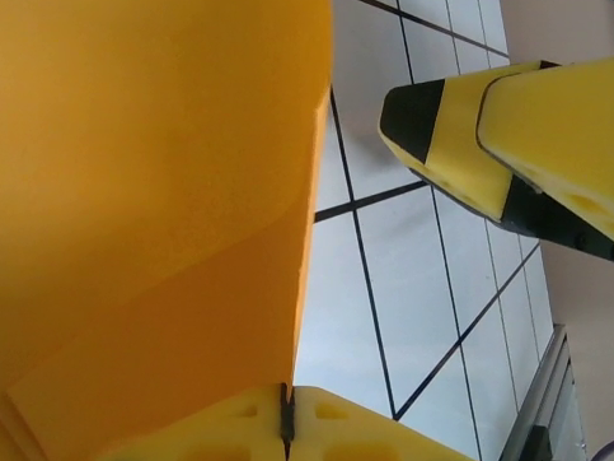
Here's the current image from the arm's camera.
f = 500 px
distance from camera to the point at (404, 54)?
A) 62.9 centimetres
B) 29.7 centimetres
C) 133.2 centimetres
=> B)
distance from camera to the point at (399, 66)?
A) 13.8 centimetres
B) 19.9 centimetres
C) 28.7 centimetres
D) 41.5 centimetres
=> C)
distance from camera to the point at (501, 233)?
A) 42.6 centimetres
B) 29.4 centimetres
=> A)
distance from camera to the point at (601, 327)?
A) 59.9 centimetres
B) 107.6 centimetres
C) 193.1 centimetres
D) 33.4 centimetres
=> A)
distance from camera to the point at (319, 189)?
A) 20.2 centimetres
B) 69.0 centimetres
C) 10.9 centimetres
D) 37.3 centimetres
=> A)
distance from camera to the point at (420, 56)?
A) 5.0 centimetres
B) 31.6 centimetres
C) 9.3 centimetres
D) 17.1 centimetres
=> B)
